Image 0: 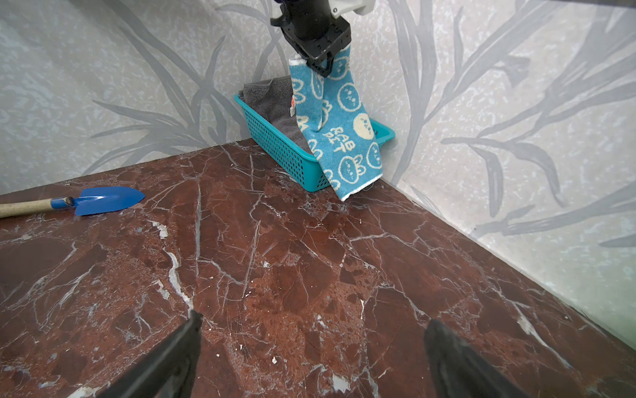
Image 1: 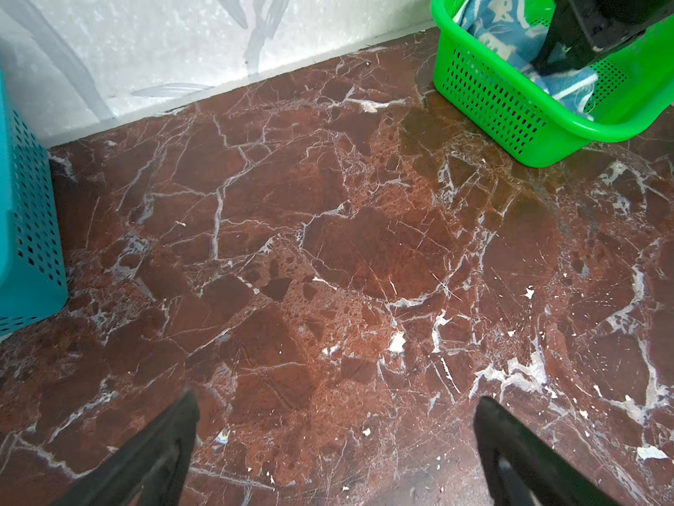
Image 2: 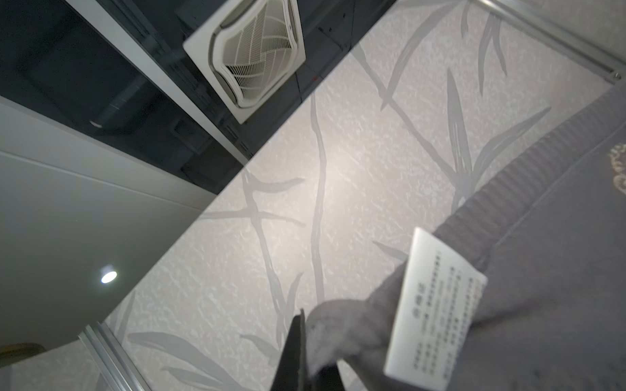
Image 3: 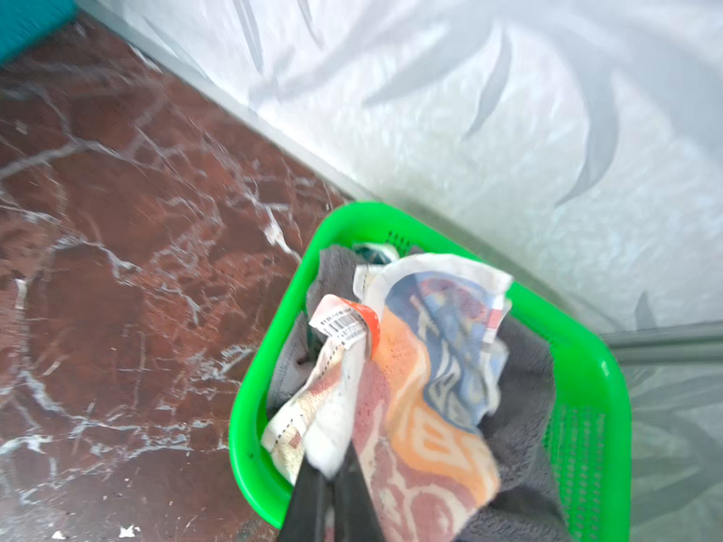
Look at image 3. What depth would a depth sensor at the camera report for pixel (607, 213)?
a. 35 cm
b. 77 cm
a
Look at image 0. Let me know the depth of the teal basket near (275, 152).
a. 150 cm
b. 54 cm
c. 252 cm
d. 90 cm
b
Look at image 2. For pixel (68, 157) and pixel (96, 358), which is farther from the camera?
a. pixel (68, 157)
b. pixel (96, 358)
a
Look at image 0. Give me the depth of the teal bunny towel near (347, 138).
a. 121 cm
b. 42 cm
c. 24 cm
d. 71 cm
b
